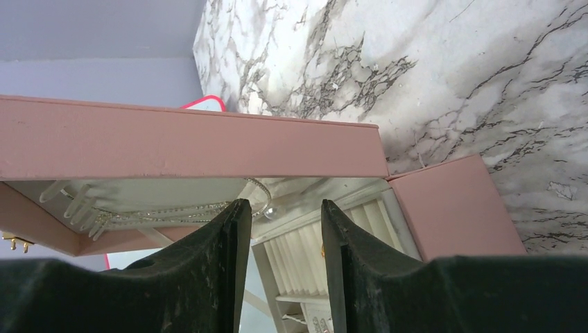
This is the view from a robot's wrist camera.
### Is point (365, 23) set back farther from the camera than point (542, 209)?
Yep

### How far off is point (247, 204) from whoever took this picture (centimetres)? Roughly is fine. Digits only.
14

### What is the direct line distance between point (542, 209) and point (404, 211) (centimetres)? Roughly is fine. Digits only.
8

### Can you tell how far point (404, 211) is from the camera (centimetres)? Roughly is fine. Digits only.
15

### camera to point (521, 50) longer than camera to point (173, 157)?
Yep

### Tell me the distance between the camera and point (174, 249). In centimetres, please. Roughly is fine. Digits only.
9

### Estimate the true distance between point (521, 50) and point (247, 204). In centimetres, please. Roughly is fine. Digits only.
16

### What is the Euclidean distance between point (174, 249) and point (173, 157) (centimetres)? Roughly is fine. Digits only.
4

